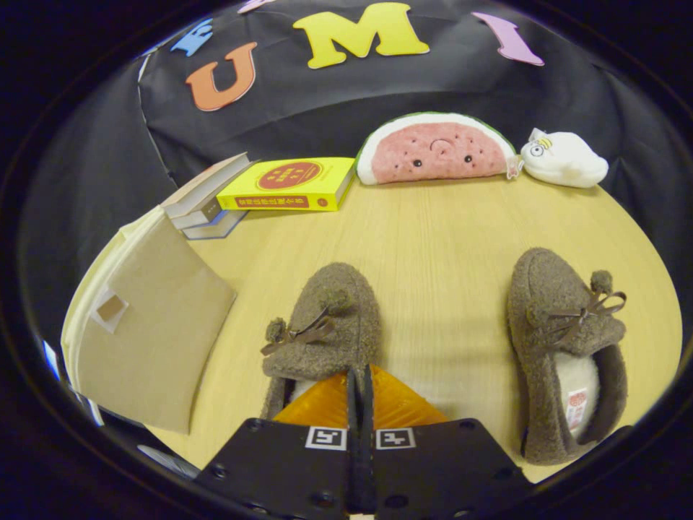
Could you estimate how far the spot at pixel (276, 104) is from the camera? Measure in cm.
=> Estimated at 54.4 centimetres.
Is the spot at pixel (487, 280) nearer than 12 centimetres to the camera or not? Yes or no?
=> no
Can you tell how far the spot at pixel (202, 262) is from the camera? Measure in cm.
=> That's 25.5 centimetres.
Can you tell if the pale wooden tabletop at (439, 239) is closer to the camera than the watermelon-slice plush toy at (435, 150)? Yes or no?
=> yes
